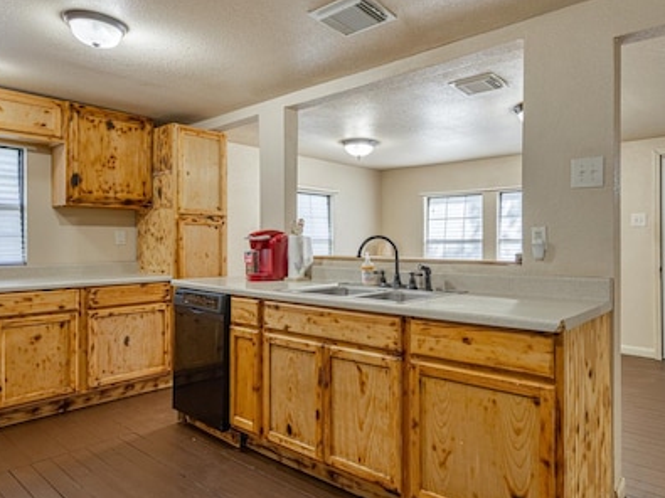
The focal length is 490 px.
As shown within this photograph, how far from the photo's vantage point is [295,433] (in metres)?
2.44

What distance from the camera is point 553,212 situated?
2116 millimetres

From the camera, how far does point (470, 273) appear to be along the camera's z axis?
2464 mm

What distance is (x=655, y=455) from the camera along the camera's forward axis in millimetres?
2384

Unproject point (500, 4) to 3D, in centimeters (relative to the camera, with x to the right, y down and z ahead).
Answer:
(78, -113, 212)

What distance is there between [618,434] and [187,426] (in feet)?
8.25

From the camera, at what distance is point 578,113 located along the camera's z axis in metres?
2.02

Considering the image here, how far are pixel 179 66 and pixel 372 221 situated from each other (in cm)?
442

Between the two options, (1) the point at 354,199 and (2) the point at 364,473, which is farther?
(1) the point at 354,199

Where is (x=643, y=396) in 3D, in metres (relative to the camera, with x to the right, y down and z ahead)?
(2.32, 1.10, 3.30)

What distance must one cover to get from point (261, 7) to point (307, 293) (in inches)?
55.4

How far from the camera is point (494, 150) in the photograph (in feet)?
18.7

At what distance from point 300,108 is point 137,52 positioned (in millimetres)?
1117

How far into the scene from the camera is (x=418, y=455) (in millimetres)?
1905

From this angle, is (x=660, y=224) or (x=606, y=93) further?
(x=660, y=224)

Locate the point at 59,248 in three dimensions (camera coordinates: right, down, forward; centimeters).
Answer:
(-213, -1, 429)

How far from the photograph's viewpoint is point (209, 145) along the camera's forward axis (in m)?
4.43

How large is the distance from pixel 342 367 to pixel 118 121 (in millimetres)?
3124

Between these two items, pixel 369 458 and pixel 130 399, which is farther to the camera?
pixel 130 399

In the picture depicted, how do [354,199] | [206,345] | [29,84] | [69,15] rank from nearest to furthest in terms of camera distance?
[69,15] < [206,345] < [29,84] < [354,199]

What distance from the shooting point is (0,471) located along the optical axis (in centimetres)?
278

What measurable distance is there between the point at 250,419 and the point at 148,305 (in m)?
1.73

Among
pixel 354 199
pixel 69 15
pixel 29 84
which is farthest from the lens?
pixel 354 199
